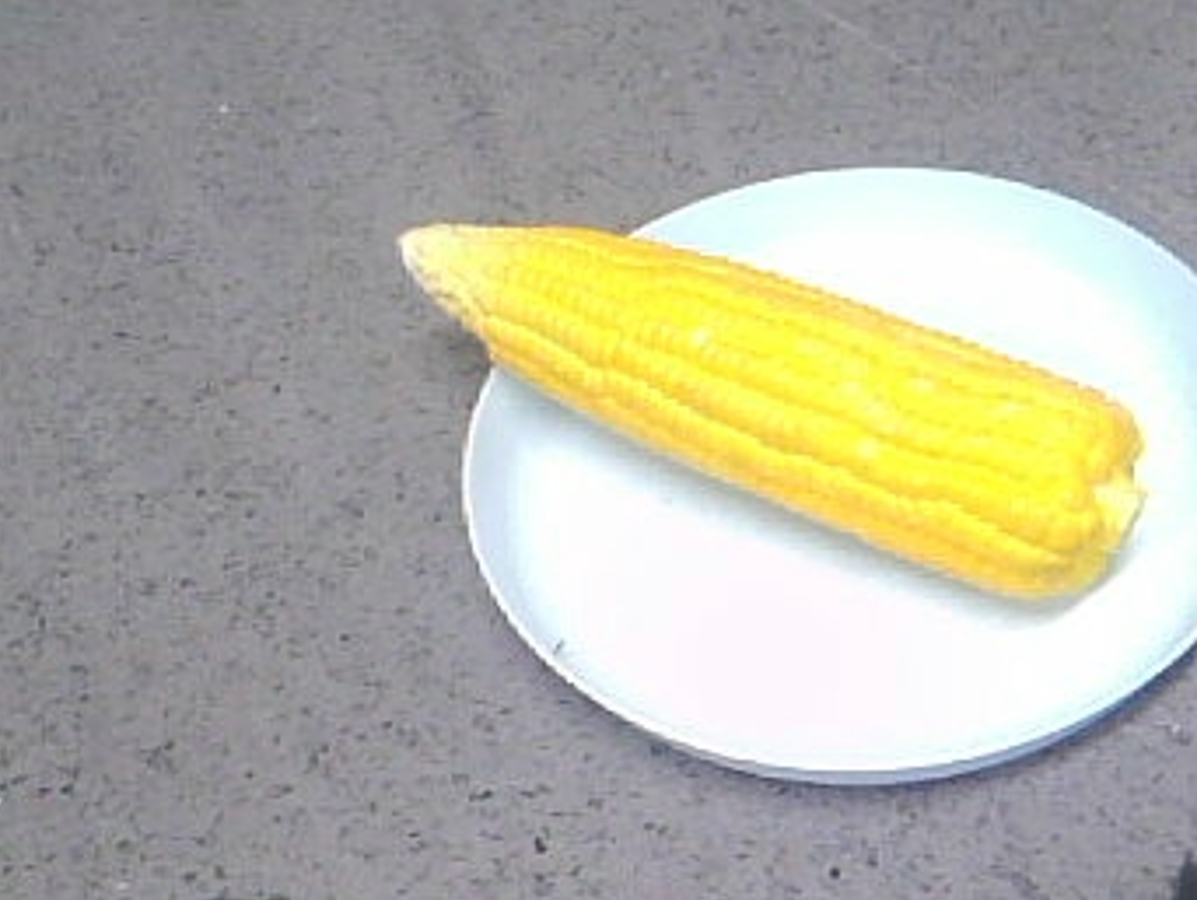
[request] Sliding the camera sideways to get the corn out of the shot quickest, which way should it move, left or right?
(a) left
(b) right
[reply] (a) left
[request] To spot the corn near the end of an edge-to-edge sweep of the photo, should the sweep begin at the right or left edge?
(a) right
(b) left
[reply] (b) left
